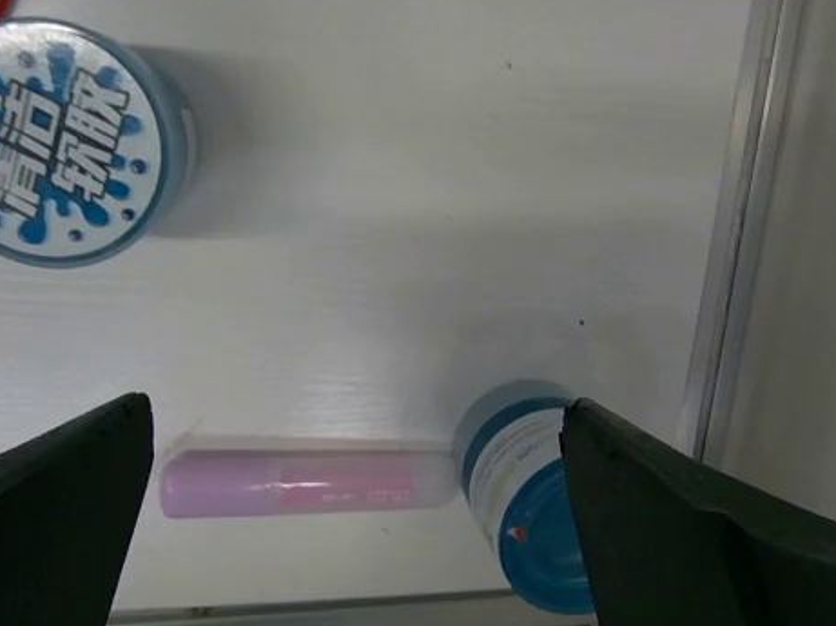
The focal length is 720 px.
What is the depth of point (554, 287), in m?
0.292
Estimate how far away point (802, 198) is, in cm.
29.9
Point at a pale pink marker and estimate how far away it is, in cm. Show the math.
Position in the image: (204, 483)
Opposite edges: (309, 452), (309, 512)
Size in the image = 512 - 452 = 60 px
Physical size ≈ 2.4 cm
Depth = focal length * physical size / size in the image = 720 * 2.4 / 60 = 28.8 cm
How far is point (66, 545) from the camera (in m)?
0.110
